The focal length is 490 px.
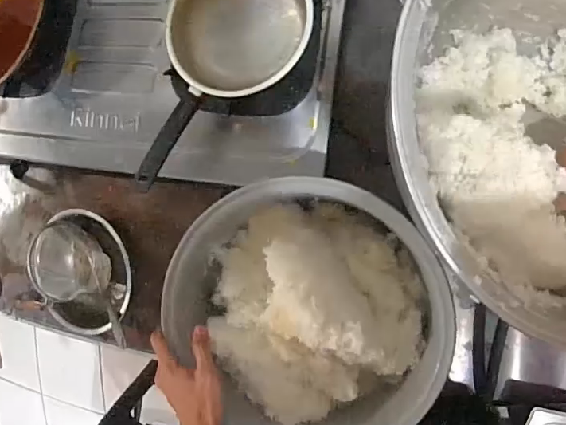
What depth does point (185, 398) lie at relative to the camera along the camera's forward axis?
54.9 centimetres

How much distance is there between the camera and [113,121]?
72.9 centimetres

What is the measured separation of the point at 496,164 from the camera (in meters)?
0.421

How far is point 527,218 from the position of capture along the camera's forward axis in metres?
0.411

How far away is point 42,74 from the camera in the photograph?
0.745 metres

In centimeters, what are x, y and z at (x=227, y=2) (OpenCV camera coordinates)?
(-8.9, -28.4, 63.6)

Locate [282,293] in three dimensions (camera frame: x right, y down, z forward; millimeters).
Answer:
(-2, 100, 603)

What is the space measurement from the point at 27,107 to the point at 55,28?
0.140 m

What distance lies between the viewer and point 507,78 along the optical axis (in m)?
0.517

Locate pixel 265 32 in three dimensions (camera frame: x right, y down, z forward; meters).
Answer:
(-0.032, -0.243, 0.645)

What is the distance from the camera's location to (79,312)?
78.6 cm

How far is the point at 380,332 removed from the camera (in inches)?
24.16

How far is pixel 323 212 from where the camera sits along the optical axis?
27.55 inches
